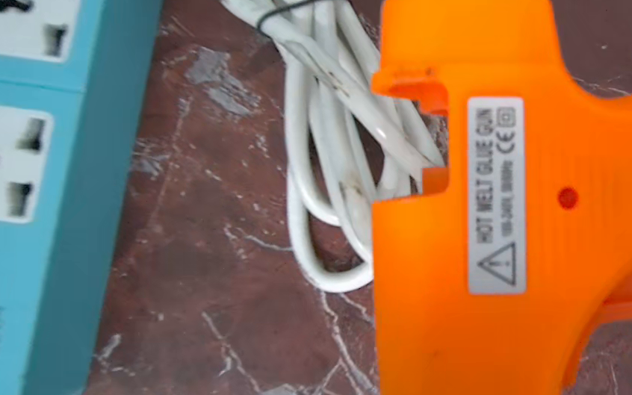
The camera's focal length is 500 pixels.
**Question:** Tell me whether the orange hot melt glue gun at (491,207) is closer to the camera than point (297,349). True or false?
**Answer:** True

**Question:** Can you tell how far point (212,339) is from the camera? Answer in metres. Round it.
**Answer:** 0.21

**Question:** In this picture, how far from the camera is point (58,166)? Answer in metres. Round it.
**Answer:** 0.19

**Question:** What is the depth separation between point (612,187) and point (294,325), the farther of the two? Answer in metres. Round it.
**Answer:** 0.14

